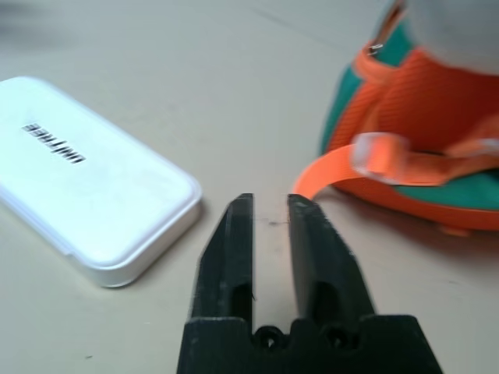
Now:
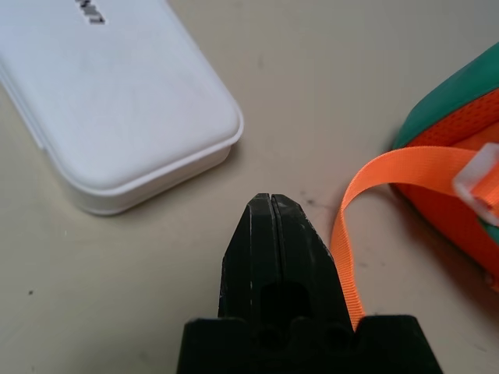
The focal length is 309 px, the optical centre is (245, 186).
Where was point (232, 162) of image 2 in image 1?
[204, 217]
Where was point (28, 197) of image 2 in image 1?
[66, 292]
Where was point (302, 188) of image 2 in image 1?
[263, 215]
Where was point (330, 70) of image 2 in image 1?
[255, 126]
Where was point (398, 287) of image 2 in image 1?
[366, 260]
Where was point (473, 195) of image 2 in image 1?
[369, 171]
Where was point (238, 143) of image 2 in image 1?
[203, 201]
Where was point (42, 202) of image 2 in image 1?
[77, 292]
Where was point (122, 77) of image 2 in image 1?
[106, 188]
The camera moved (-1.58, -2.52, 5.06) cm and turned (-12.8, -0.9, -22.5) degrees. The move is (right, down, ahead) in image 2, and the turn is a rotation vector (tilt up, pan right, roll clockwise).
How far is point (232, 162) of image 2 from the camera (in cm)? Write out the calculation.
In image 1: (204, 217)
Lens distortion: small
With the camera's turn undone = (204, 217) rotated by (12.8, 0.9, 22.5) degrees = (213, 132)
Disparity in y = 132 − 162 = -30 px
Pixels from centre = 132 − 186 = -54 px
Depth = (focal length × move down − pixels from centre × move ahead) ÷ disparity = (309 × (-2.52) − (-54) × 5.06) ÷ (-30) = (-778.68 − (-273.24)) ÷ (-30) = -505.44 ÷ (-30) = 16.8 cm
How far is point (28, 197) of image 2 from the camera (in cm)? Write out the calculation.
In image 1: (66, 292)
Lens distortion: small
With the camera's turn undone = (66, 292) rotated by (12.8, 0.9, 22.5) degrees = (64, 149)
Disparity in y = 149 − 197 = -48 px
Pixels from centre = 149 − 186 = -37 px
Depth = (focal length × move down − pixels from centre × move ahead) ÷ disparity = (309 × (-2.52) − (-37) × 5.06) ÷ (-48) = (-778.68 − (-187.22)) ÷ (-48) = -591.46 ÷ (-48) = 12.3 cm
